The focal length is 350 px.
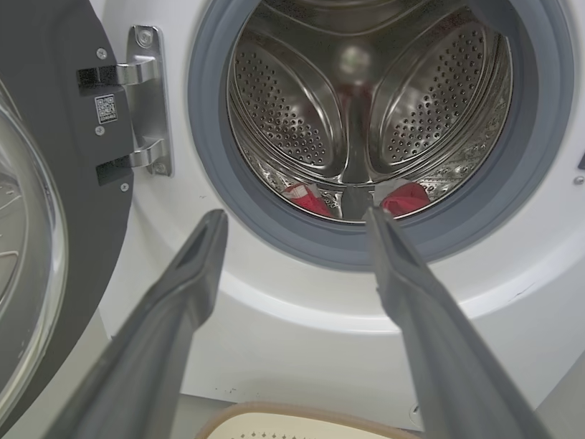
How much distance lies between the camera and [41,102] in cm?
23.2

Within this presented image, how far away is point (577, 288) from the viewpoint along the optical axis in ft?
1.177

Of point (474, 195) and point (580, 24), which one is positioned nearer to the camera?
point (580, 24)

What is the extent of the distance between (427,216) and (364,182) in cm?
35.4

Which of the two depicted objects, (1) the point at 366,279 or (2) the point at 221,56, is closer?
(2) the point at 221,56

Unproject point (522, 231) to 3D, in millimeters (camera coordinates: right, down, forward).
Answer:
(236, 13, 355)

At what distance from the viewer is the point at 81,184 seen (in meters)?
0.280

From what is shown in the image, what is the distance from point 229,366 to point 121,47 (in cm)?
41.7

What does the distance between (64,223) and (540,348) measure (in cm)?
49.7

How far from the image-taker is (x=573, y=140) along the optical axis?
0.299 metres

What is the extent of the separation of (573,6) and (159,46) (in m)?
0.335

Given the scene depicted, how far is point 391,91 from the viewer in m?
0.664

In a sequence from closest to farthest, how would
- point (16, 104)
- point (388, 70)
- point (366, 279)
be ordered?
point (16, 104) < point (366, 279) < point (388, 70)

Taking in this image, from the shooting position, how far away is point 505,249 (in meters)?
0.370

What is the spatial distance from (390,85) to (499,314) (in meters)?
0.452

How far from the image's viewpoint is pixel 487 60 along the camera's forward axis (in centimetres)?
62.3

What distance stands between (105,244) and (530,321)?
1.478 ft

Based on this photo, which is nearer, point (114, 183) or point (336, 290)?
point (114, 183)

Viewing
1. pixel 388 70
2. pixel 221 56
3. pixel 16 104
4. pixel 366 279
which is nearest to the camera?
pixel 16 104

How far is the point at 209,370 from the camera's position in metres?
0.523

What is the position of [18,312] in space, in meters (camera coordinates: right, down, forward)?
(-0.178, 0.060, 0.234)

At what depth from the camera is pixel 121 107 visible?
287 millimetres

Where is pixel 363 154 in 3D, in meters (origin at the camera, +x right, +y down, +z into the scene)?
(0.148, -0.136, 0.739)
